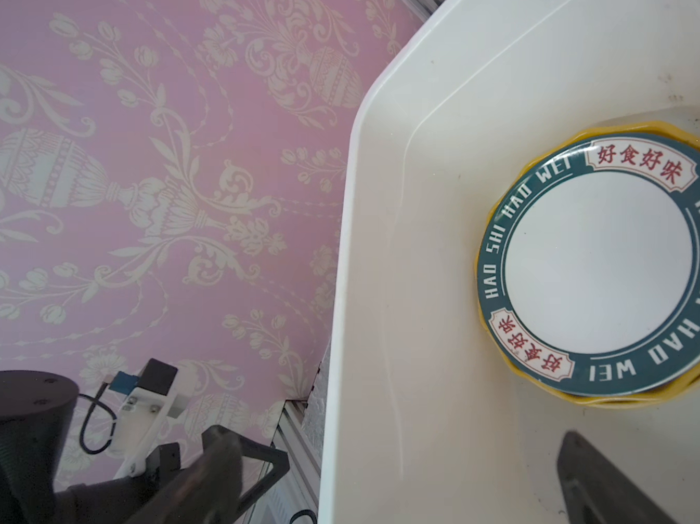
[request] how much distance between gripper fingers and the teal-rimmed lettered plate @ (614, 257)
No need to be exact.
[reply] Around 23 cm.
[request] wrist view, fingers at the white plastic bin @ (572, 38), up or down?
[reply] Up.
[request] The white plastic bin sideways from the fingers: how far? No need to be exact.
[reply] 12 cm right.
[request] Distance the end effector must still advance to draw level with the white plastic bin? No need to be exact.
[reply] Around 22 cm.
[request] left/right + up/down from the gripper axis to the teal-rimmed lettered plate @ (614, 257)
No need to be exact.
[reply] 16 cm right; 3 cm down.
